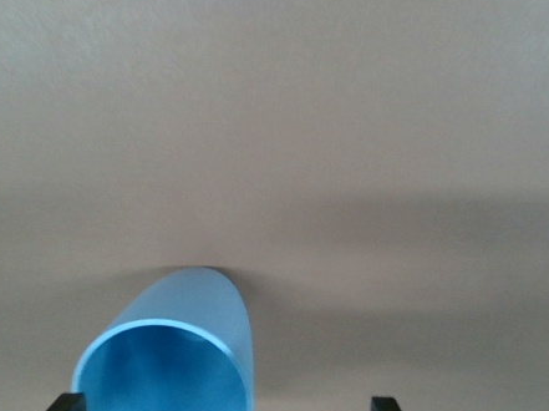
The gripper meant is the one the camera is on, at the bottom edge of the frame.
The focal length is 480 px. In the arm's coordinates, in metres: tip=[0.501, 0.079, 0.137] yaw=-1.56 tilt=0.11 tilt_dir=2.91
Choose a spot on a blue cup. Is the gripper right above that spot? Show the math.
Blue cup: at (166, 376)
Going straight down, the gripper lands at: (241, 347)
Gap right in the image ~ -0.046 m
Gap up in the image ~ -0.044 m
Image right, in the arm's axes = (cos(yaw), sin(yaw)) = (cos(-1.56), sin(-1.56)) = (0.011, -1.000)
Image up, in the arm's axes = (-sin(yaw), cos(yaw)) = (1.000, 0.011)
Move = gap right * image right + gap up * image up = -0.046 * (0.011, -1.000) + (-0.044) * (1.000, 0.011) = (-0.045, 0.046) m
Target = tip + move = (0.501, 0.079) + (-0.045, 0.046) = (0.456, 0.125) m
Distance to move = sqrt((-0.045)**2 + 0.046**2) = 0.064 m
Lined up (within 0.02 m)? 0.064 >= 0.02, so no
